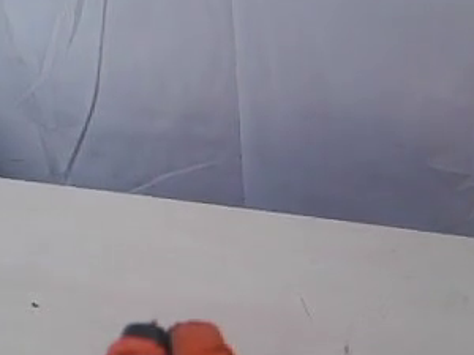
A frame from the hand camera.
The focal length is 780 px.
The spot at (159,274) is 0 millimeters above the tabletop.
